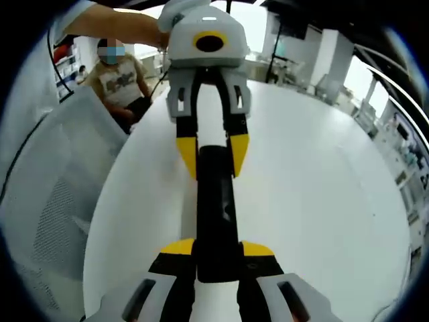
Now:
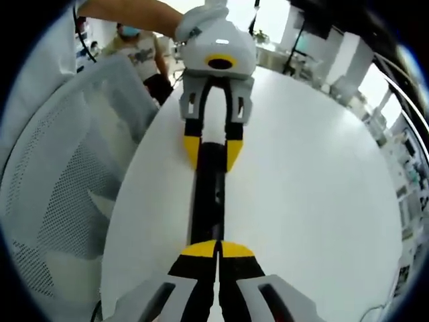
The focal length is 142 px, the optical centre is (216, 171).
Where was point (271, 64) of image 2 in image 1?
[254, 75]
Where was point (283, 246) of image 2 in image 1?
hidden
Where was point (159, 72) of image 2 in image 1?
[142, 95]
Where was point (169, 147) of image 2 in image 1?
[131, 176]
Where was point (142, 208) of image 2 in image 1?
[108, 236]
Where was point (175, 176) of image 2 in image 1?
[135, 206]
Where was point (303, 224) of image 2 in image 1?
[278, 247]
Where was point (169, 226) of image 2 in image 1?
[130, 254]
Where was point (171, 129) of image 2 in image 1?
[135, 157]
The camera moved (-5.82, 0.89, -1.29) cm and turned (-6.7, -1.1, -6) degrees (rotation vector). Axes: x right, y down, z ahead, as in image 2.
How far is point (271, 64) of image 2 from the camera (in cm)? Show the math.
Same point in image 1: (254, 75)
Lens distortion: too large to triangulate
Depth ≈ 156.6 cm
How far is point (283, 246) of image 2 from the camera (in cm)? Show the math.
Same point in image 1: hidden, so can't triangulate
Depth ≈ 15.7 cm
